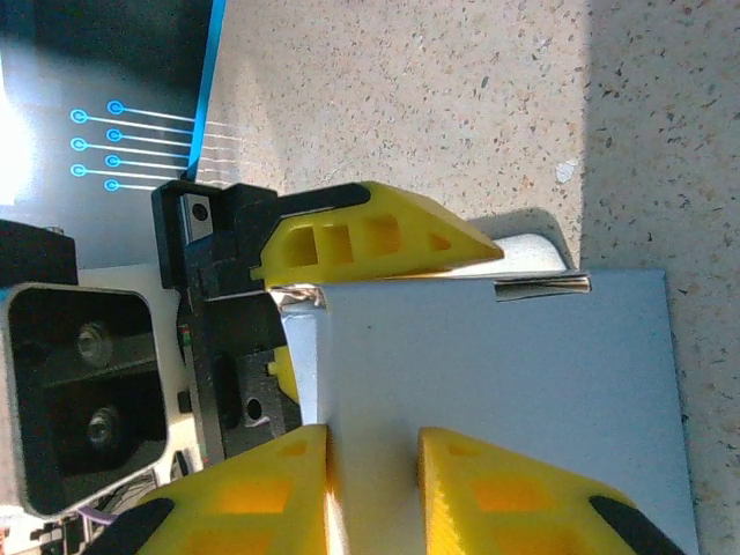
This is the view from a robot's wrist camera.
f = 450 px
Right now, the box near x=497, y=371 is 4 cm from the gripper tips.
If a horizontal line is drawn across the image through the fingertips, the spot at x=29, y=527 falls below it.
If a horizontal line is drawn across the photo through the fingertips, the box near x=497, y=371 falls above it.
